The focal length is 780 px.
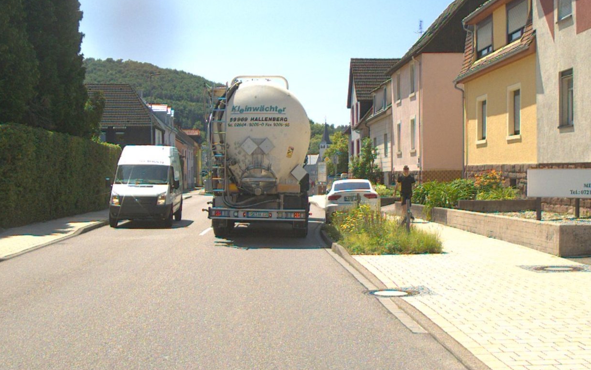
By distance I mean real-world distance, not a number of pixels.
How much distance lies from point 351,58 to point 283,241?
47290 millimetres

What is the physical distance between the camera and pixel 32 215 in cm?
2331

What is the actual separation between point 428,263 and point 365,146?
128 ft

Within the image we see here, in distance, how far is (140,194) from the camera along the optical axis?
24.4 metres

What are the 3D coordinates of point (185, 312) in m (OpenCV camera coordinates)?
(-1.26, 1.39, 8.91)

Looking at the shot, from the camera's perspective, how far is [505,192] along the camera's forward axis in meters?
23.6

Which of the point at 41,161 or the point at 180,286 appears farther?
the point at 41,161

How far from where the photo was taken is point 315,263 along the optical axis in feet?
46.3

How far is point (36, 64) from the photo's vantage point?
2576cm

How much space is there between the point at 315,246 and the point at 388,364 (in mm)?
11337

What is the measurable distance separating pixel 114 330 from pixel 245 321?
1.40m

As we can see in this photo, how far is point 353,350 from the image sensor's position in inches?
274

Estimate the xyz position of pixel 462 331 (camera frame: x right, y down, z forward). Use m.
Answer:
(1.64, 1.37, 7.71)

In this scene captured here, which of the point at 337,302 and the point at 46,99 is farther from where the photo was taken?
the point at 46,99

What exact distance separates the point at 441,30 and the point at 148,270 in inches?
1164

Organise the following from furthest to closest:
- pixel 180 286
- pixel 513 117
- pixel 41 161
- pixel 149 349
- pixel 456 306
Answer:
pixel 513 117 > pixel 41 161 > pixel 180 286 > pixel 456 306 > pixel 149 349

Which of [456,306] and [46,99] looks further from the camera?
[46,99]

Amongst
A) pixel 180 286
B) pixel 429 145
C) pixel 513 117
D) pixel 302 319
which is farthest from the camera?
pixel 429 145

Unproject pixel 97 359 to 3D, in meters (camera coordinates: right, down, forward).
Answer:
(-1.67, 1.41, 6.54)

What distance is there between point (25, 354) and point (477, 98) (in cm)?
2527

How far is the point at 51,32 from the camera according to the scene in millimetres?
29303

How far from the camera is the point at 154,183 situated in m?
24.9

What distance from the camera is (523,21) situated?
25.0 meters
